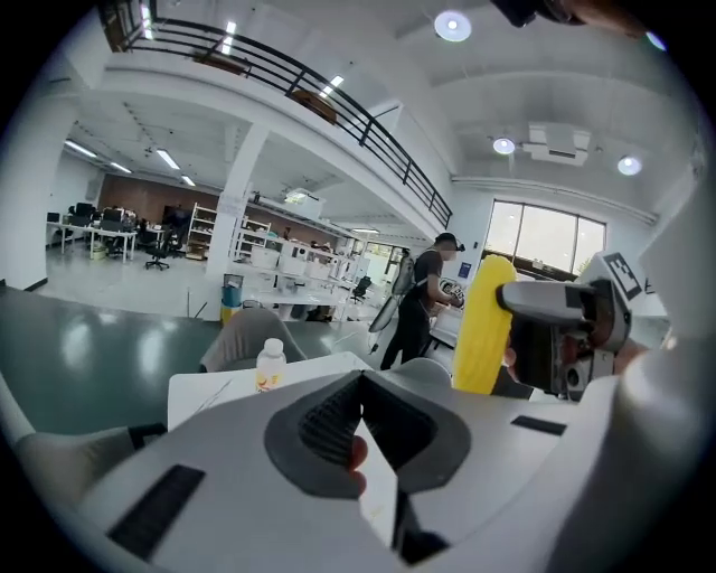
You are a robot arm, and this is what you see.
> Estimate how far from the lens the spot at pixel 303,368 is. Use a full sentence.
The spot at pixel 303,368 sits 0.56 meters from the camera.
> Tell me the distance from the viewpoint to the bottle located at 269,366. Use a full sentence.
In this image, the depth of the bottle located at 269,366 is roughly 0.32 meters.
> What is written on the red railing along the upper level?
The railing is black, with no visible writing.
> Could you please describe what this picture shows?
A fisheye view shows a dark gripper in the foreground, a yellow corn-like object held by another gripper, a small bottle on a white table, and a spacious white workspace with a mezzanine behind them.
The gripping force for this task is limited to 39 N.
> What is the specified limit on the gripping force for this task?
39 N.
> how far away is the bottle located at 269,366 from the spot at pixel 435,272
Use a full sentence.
The distance of the spot at pixel 435,272 from the bottle located at 269,366 is about 1.44 meters.
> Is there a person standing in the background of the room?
Yes, a person is standing in the background.
